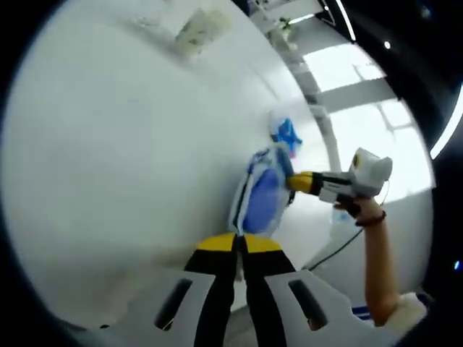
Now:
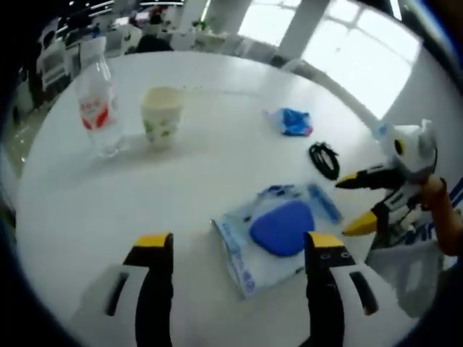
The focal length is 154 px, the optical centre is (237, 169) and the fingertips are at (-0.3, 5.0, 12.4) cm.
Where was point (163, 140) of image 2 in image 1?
[186, 47]
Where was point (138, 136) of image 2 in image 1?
[170, 32]
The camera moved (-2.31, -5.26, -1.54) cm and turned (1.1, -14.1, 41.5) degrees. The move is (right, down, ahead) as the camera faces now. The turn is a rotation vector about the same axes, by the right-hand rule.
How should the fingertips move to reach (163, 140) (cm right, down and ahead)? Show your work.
Same point in image 1: (186, 47)
Lens distortion: too large to triangulate
Depth ≈ 20.8 cm
Right of the camera ≈ -11.0 cm
Down from the camera ≈ -4.3 cm
Offset = (right, down, depth) - fingertips = (-11.0, -4.3, 20.8) - (-0.3, 5.0, 12.4) = (-10.7, -9.3, 8.4) cm
Would closing now pinch that exact spot? no
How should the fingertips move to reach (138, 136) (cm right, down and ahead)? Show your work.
Same point in image 1: (170, 32)
Lens distortion: too large to triangulate
Depth ≈ 22.0 cm
Right of the camera ≈ -17.0 cm
Down from the camera ≈ -5.6 cm
Offset = (right, down, depth) - fingertips = (-17.0, -5.6, 22.0) - (-0.3, 5.0, 12.4) = (-16.7, -10.6, 9.6) cm
Would closing now pinch that exact spot? no
